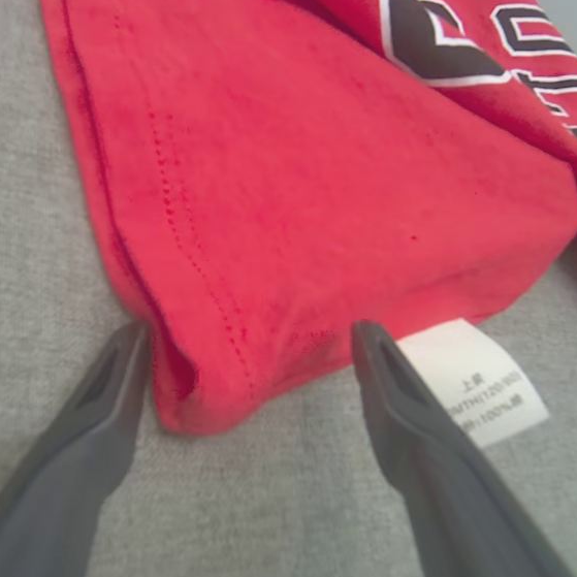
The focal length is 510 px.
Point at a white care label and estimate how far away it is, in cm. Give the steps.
Pixel: (478, 381)
Edge pixels: (435, 326), (515, 433)
Size in the image = √((515 - 435)² + (433 - 326)²) = 134 px
Actual size ≈ 3.1 cm
Distance from the camera = focal length × actual size / size in the image = 510 × 3.1 / 134 = 11.8 cm
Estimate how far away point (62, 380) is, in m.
0.085
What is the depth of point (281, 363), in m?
0.104
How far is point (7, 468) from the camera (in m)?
0.077
